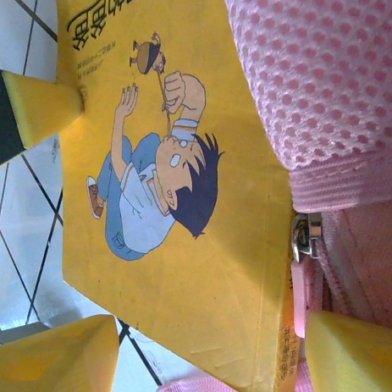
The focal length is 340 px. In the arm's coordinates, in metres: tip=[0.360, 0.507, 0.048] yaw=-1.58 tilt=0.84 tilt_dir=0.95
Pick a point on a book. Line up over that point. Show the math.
Book: at (212, 280)
Spot straight below the gripper: (248, 313)
Gap right in the picture ~ -0.016 m
Gap up in the picture ~ 0.008 m
Picture right, in the arm's axes = (cos(yaw), sin(yaw)) = (cos(-1.58), sin(-1.58)) = (-0.009, -1.000)
Picture up, in the arm's axes = (-sin(yaw), cos(yaw)) = (1.000, -0.009)
Move = gap right * picture right + gap up * picture up = -0.016 * (-0.009, -1.000) + 0.008 * (1.000, -0.009) = (0.008, 0.016) m
Goal = tip + move = (0.360, 0.507) + (0.008, 0.016) = (0.368, 0.523) m
Distance to move = sqrt(0.008**2 + 0.016**2) = 0.018 m
Already lined up (within 0.02 m)? 0.018 < 0.02, so yes
